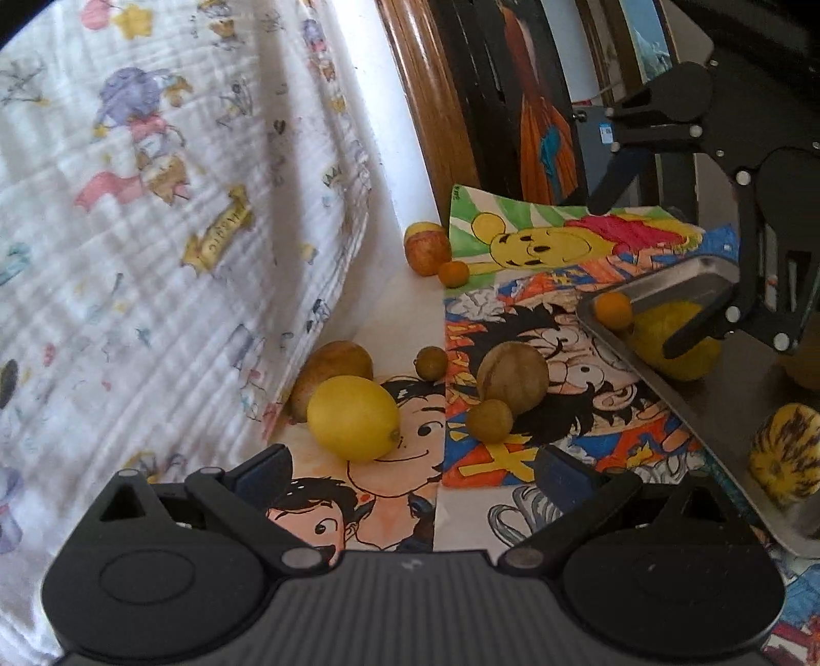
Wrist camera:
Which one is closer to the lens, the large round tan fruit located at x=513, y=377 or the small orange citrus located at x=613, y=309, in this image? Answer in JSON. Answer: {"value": "large round tan fruit"}
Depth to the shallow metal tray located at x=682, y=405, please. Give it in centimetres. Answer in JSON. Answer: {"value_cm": 19.0}
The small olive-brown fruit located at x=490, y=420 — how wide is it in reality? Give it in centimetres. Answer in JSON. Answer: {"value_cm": 2.8}
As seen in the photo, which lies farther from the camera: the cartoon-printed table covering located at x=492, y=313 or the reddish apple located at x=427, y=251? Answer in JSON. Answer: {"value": "reddish apple"}
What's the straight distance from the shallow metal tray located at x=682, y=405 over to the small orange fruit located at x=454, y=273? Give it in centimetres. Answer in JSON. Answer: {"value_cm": 30.6}
